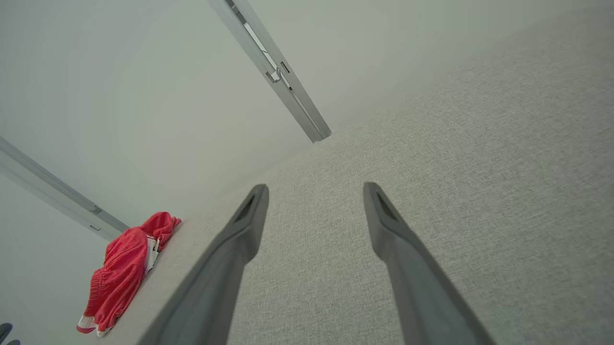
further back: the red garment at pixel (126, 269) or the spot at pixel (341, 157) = The red garment at pixel (126, 269)
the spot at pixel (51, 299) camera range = 73.6 centimeters
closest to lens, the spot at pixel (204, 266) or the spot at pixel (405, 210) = The spot at pixel (204, 266)
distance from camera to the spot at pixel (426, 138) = 28.6 centimeters
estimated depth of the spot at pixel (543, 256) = 14.7 centimeters
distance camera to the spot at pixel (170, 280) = 39.9 centimeters
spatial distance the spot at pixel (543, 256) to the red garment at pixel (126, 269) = 59.8 centimeters
